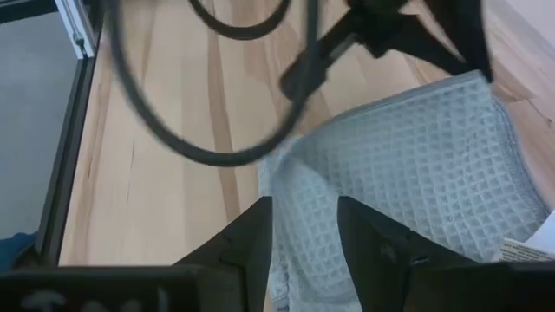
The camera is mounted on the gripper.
closest between point [349, 282] and point [58, 159] = point [349, 282]
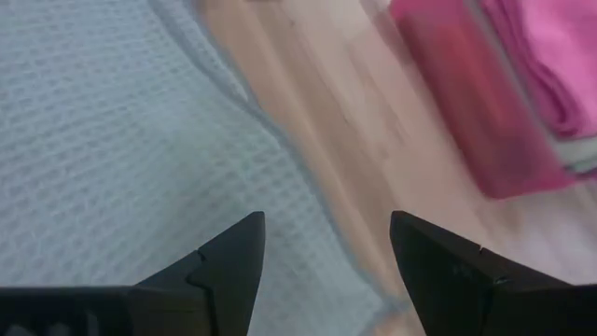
closest between point [203, 49] and point [58, 35] = point [58, 35]
